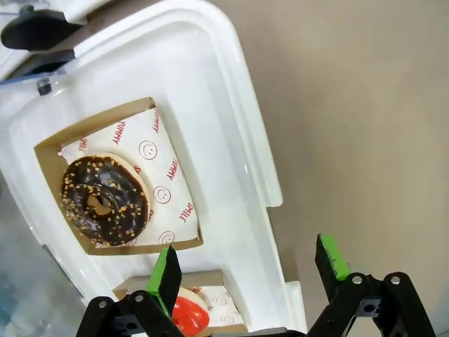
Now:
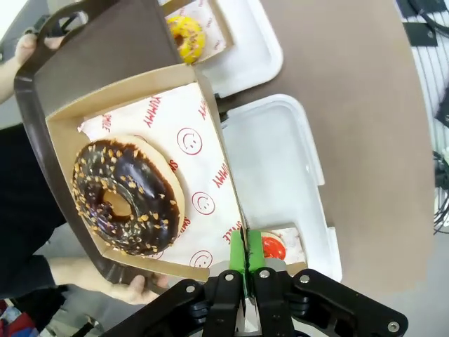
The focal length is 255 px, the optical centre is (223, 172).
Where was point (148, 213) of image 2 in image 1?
moved
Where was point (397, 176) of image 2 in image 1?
[419, 188]
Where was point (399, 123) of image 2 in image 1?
[432, 87]
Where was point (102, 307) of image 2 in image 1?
hidden
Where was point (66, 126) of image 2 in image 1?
moved
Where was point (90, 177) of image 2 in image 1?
moved
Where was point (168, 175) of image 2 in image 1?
moved
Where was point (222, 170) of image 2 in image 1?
moved
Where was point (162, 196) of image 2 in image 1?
moved
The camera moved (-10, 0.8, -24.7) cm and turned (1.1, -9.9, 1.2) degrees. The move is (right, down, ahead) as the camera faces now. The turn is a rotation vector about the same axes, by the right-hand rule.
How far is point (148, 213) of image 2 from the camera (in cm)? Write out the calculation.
In image 1: it moved, so can't triangulate
Depth by eye ≈ 14.6 cm
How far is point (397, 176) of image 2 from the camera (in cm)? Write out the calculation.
In image 1: (419, 188)
Lens distortion: too large to triangulate
Depth by eye ≈ 42.1 cm
